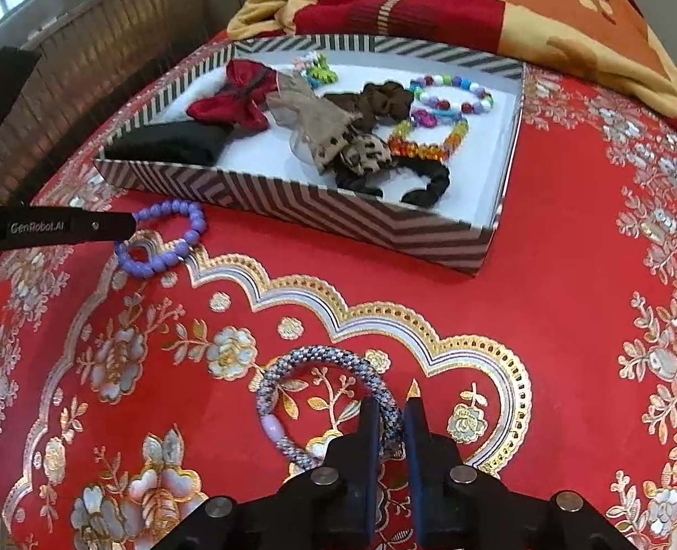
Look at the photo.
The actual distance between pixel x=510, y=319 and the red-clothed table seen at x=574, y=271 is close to 2.2 inches.
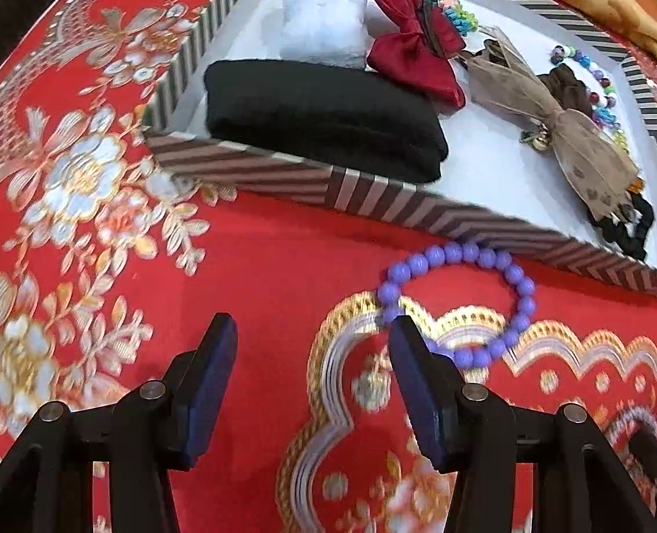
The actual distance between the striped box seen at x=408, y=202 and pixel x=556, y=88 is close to 6.2 inches.
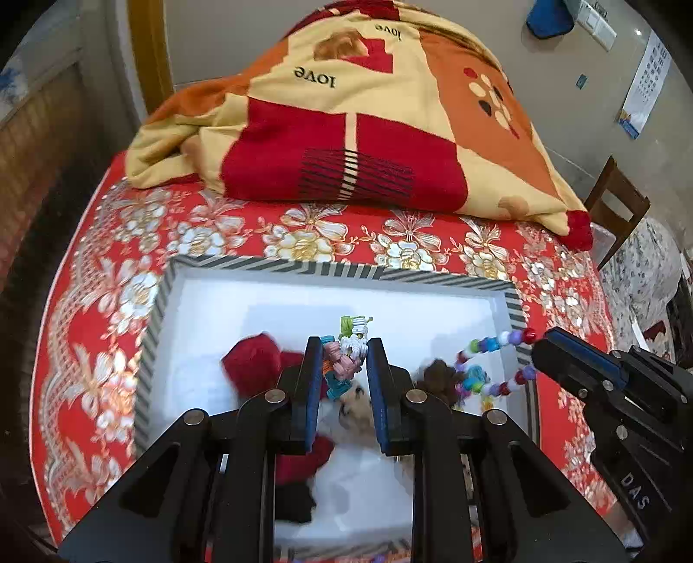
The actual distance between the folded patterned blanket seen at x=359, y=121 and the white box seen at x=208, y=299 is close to 9.9 inches.
